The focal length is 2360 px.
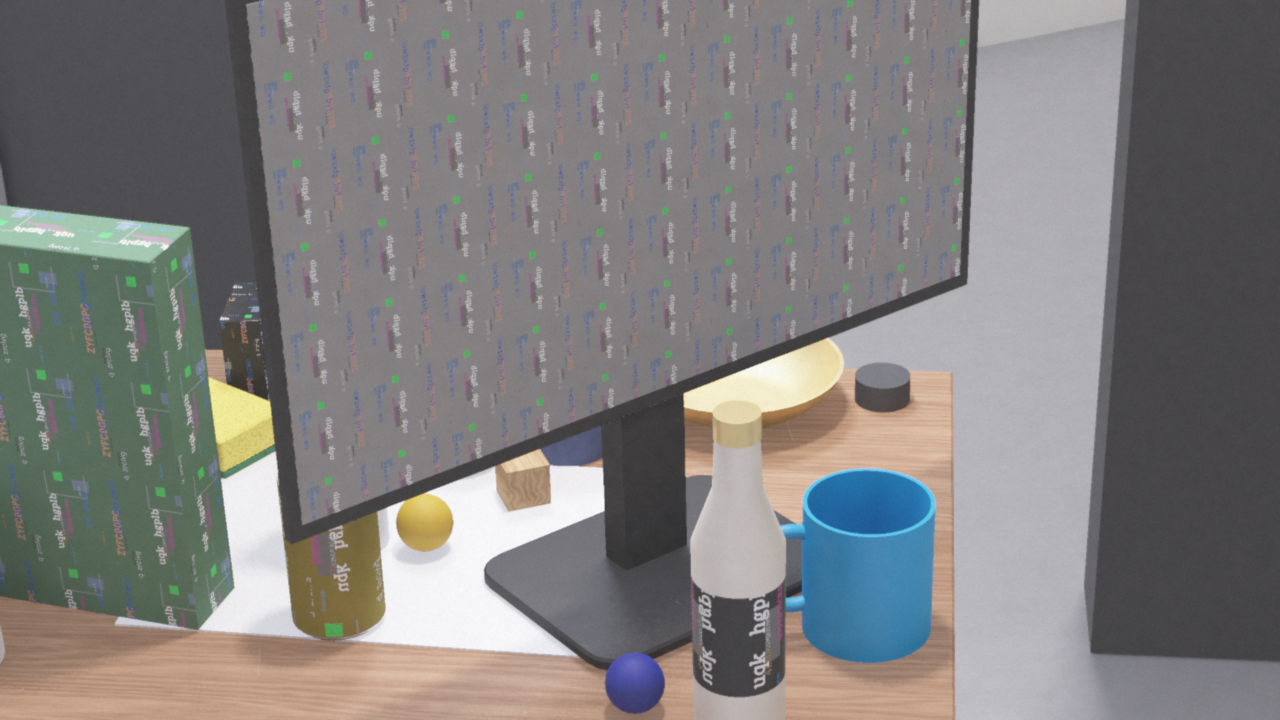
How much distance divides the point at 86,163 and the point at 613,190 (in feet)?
6.946

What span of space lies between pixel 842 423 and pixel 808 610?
31.1 cm

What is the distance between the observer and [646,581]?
1.677 meters

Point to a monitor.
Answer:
(579, 246)

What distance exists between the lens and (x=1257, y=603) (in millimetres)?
2937

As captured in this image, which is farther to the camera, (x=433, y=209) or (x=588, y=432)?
(x=588, y=432)

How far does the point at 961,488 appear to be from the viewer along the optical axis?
11.069 feet

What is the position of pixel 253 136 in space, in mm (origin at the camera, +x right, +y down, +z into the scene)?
(-223, -129, 1359)

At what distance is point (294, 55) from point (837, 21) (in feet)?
1.383

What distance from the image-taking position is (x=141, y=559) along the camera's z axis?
164.1cm

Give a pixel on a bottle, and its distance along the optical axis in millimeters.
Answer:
[738,580], 1462 millimeters

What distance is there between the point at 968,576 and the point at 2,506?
5.785ft

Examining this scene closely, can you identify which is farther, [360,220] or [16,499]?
[16,499]

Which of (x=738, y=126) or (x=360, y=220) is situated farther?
(x=738, y=126)

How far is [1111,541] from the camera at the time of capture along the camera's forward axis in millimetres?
2919

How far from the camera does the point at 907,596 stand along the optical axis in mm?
1585

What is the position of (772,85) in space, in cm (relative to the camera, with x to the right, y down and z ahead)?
(8.9, -18.5, 159.2)

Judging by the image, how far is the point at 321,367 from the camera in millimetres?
1448

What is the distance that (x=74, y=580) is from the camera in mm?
1669
